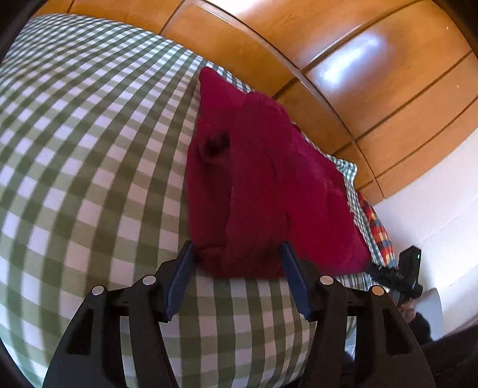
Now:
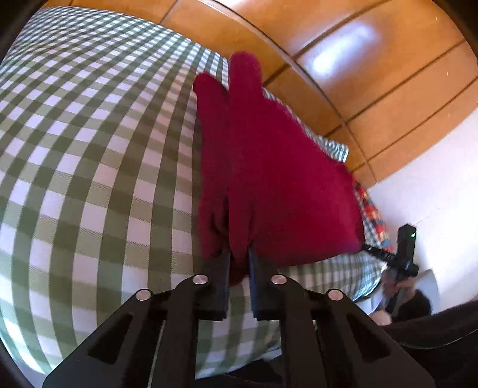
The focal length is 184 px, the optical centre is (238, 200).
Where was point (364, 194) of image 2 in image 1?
[371, 214]
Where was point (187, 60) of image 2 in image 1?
[188, 72]
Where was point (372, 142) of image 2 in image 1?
[381, 159]
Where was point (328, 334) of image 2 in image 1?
on the gripper
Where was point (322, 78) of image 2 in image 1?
[332, 93]
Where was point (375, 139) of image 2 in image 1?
[384, 157]
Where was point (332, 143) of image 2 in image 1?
[340, 162]
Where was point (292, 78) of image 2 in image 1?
[301, 93]
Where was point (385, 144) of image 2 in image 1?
[394, 161]
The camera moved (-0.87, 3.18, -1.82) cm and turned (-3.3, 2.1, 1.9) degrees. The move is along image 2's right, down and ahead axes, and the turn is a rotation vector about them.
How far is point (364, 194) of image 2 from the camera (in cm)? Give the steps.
Same point in image 1: (371, 214)
Lens distortion: too large to triangulate
Depth by eye ≈ 76.4 cm
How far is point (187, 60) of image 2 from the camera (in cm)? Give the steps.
Same point in image 1: (188, 72)
Lens distortion: too large to triangulate
Depth by eye ≈ 26.0 cm
